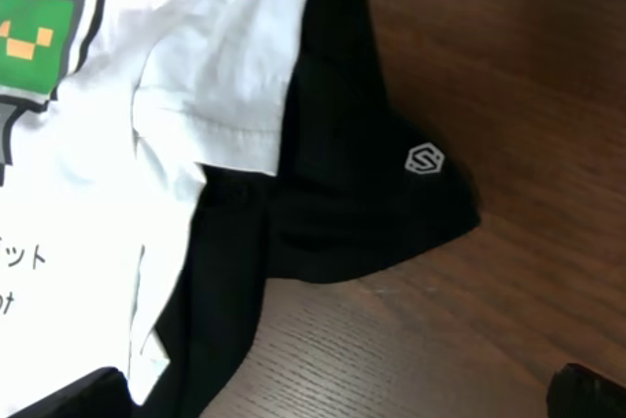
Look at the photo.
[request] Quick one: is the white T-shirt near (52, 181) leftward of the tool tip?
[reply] yes
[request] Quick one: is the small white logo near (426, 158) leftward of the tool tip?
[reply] no
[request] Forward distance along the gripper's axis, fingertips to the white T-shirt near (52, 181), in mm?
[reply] around 144 mm
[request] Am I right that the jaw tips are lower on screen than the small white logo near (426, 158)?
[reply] yes
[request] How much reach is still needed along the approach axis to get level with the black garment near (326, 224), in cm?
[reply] around 12.8 cm
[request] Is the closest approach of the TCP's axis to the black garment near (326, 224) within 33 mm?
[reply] yes
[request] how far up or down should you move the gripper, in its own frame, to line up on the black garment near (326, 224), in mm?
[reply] 21 mm down
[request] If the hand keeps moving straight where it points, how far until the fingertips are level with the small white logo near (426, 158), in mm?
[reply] around 143 mm
